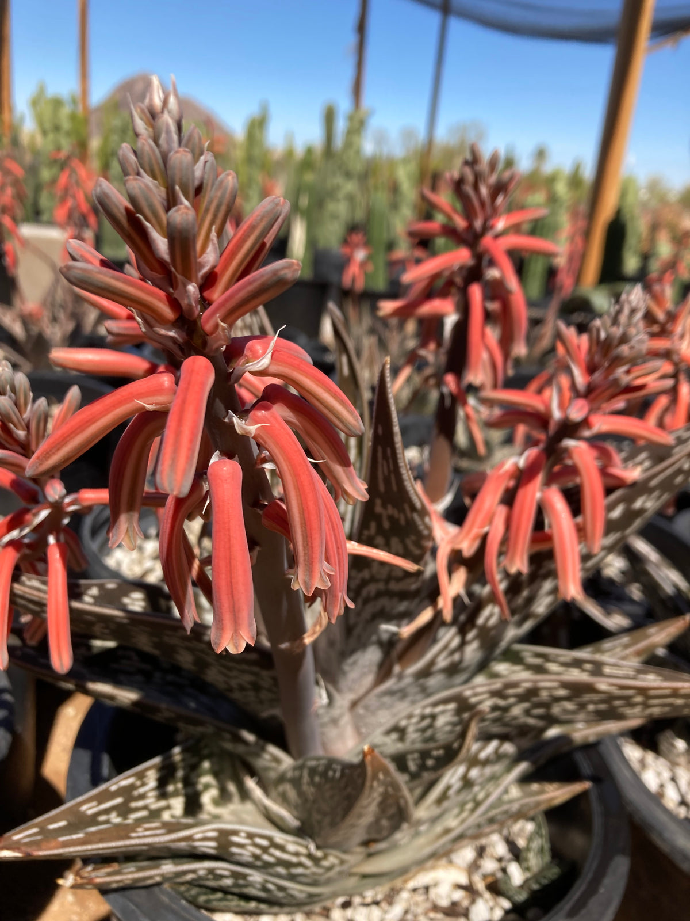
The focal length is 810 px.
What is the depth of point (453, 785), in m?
0.251
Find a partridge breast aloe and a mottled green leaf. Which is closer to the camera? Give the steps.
Partridge breast aloe: at (467, 294), depth ≈ 28.7 cm
Mottled green leaf: at (157, 635), depth ≈ 20.6 cm
Compare the depths: 20.6 < 28.7
Answer: mottled green leaf
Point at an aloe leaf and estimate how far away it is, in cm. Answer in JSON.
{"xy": [386, 533], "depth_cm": 23.2}
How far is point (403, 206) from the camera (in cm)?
138.7
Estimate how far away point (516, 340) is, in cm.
30.3
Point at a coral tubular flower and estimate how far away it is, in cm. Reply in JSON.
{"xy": [230, 561], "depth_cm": 14.4}
